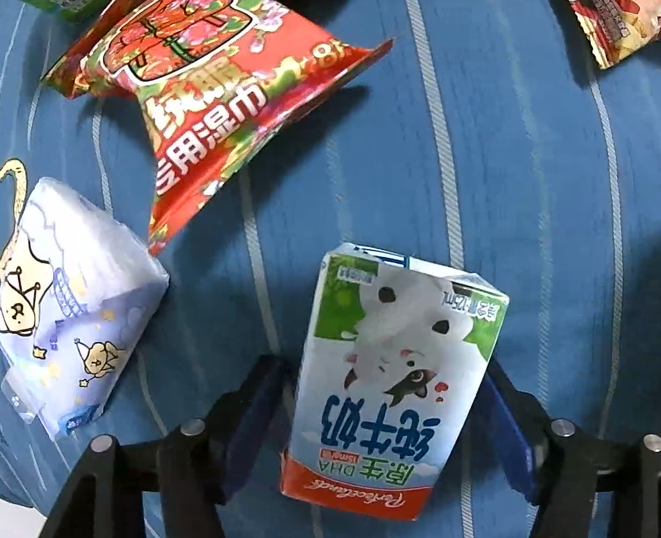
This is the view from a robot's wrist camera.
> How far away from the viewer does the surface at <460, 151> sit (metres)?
0.090 meters from the camera.
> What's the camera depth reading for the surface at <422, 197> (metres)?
It's 0.094 meters away.
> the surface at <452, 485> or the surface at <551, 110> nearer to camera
The surface at <551, 110>, it seems.
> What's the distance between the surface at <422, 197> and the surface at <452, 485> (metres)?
I'd say 0.108 meters.
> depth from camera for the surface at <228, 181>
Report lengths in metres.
Roughly 0.103 meters.
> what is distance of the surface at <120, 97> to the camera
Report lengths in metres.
0.105 meters from the camera.
